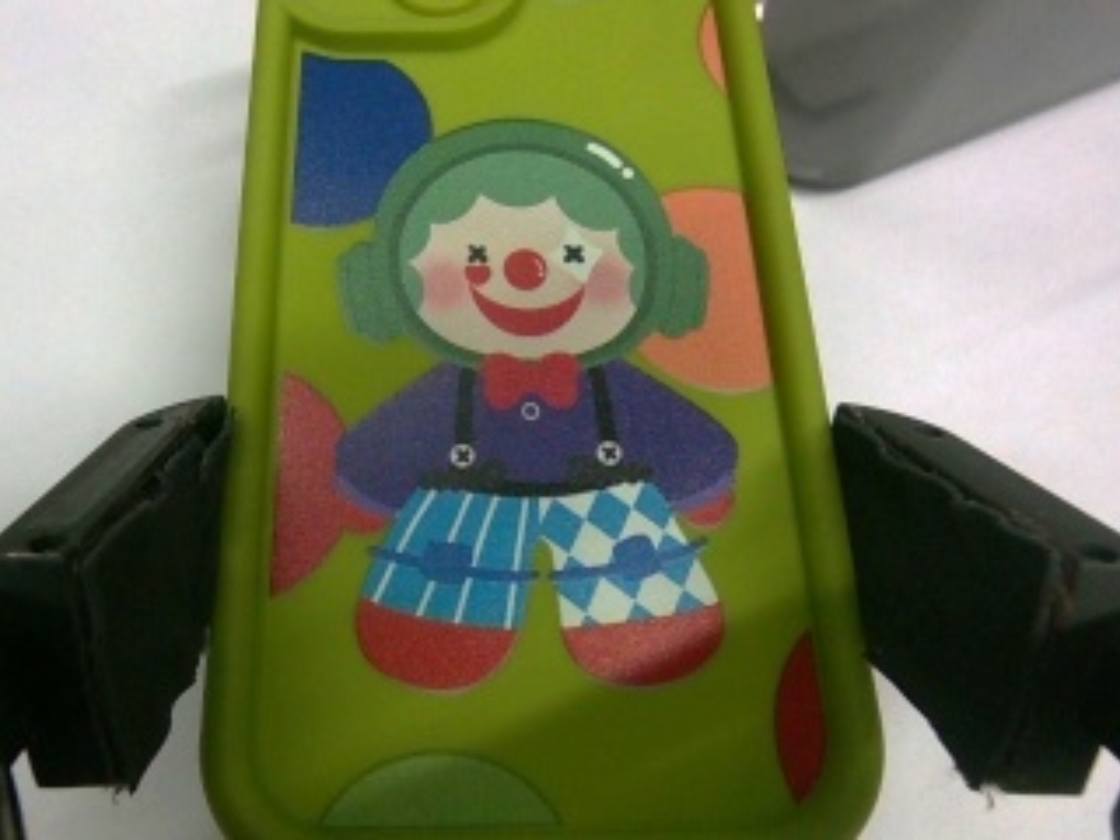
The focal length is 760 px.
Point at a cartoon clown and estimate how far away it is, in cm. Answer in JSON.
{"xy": [533, 463], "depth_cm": 8.7}
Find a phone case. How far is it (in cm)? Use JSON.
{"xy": [540, 638], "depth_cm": 8.1}
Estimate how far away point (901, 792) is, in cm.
11.9
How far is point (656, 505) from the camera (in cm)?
8.5
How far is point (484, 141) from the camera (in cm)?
9.9
